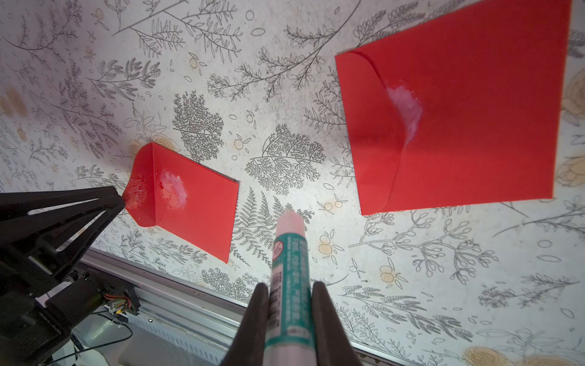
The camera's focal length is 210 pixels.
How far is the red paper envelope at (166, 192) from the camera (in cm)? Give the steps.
Real size ≈ 12.0 cm
Edges: (130, 177), (233, 221)
Apparent size = √((233 − 130)² + (221 − 177)²) = 112 px
Depth = focal length × real size / apparent size = 210 × 12.0 / 112 = 22.5 cm
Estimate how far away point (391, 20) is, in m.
0.117
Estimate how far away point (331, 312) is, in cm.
7.5
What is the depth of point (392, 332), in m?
0.190
